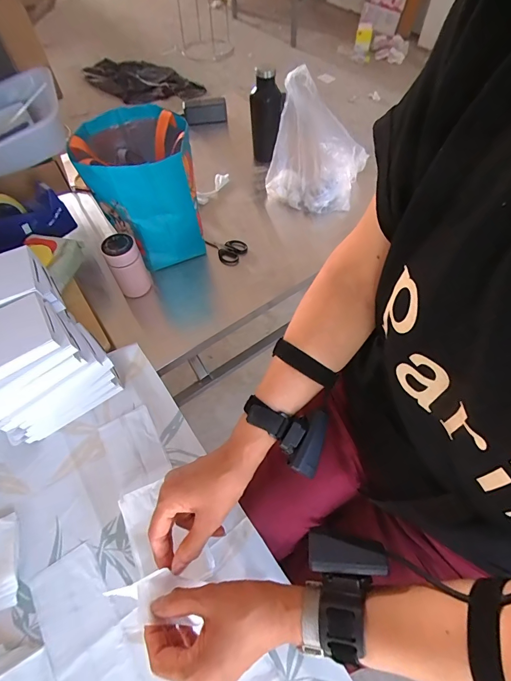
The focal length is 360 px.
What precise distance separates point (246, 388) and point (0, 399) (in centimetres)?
77.5

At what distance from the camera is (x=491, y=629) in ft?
0.901

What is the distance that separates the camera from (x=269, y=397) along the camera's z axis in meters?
0.386

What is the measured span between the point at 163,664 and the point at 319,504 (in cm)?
24.5

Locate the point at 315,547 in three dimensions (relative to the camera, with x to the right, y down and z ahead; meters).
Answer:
(0.055, 0.190, 0.339)

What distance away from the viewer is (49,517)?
0.492 metres

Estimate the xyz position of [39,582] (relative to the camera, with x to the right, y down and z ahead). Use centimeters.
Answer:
(-27.1, 30.1, 45.4)

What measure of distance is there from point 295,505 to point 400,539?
0.131 m

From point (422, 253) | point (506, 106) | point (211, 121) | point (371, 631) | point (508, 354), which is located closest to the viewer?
point (506, 106)

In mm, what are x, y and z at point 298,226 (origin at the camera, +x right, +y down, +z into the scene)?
(104, -284, 866)

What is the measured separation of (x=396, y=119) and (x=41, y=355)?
44.2 centimetres

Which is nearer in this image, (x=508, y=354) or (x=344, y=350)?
(x=508, y=354)

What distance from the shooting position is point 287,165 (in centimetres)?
85.7

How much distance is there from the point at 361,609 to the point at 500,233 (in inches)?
12.23

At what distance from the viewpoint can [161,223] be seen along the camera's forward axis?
2.258 ft

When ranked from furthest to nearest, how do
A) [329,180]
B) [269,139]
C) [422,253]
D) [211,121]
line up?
1. [211,121]
2. [269,139]
3. [329,180]
4. [422,253]

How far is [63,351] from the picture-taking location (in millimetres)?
438

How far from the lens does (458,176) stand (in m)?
0.217

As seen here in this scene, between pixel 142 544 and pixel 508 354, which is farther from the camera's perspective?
pixel 142 544

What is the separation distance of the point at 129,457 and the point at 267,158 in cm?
85.6

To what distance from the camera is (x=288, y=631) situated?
317mm

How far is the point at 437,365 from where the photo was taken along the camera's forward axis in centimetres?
27.3

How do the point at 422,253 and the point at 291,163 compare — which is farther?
the point at 291,163
